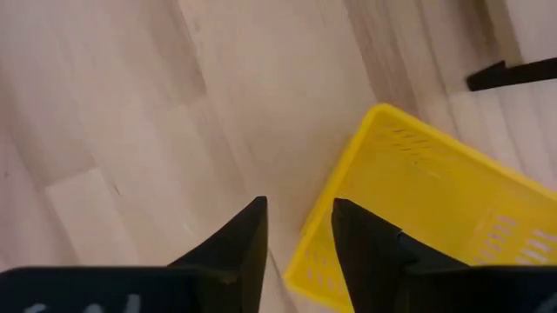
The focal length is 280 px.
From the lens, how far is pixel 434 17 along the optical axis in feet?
0.676

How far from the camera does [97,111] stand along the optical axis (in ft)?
0.648

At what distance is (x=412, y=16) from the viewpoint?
0.205 m

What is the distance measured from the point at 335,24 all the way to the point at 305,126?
0.076 metres

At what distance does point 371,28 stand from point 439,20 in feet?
0.170

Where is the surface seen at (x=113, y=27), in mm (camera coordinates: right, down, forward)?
(-113, -90, 193)

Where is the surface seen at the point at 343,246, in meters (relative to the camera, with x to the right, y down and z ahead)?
(0.021, 0.029, 0.091)

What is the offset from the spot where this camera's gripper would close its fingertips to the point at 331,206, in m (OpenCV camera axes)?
(0.020, 0.009, 0.049)

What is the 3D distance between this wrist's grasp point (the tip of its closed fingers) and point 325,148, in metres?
0.107

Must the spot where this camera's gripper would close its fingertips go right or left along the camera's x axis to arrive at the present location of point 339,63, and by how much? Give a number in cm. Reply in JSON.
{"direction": "right", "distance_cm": 3.5}

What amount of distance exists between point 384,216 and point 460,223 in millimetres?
60

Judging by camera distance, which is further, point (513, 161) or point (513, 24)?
point (513, 161)

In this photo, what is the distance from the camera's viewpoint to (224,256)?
2.45 inches

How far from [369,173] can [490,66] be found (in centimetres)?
12.2

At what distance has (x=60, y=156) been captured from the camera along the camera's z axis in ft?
0.652

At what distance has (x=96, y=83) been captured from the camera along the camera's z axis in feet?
0.643

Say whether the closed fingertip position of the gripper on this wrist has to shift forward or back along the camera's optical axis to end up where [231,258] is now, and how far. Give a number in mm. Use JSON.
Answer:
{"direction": "back", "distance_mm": 48}

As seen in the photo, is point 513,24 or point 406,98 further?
point 406,98

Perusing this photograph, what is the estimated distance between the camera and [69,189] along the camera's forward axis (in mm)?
201

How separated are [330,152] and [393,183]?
0.175ft

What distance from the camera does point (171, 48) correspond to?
0.197 meters

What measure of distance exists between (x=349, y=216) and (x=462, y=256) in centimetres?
19.0

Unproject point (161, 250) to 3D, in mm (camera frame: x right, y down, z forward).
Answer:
(-86, 69, 209)

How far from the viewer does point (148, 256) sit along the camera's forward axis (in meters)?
0.209
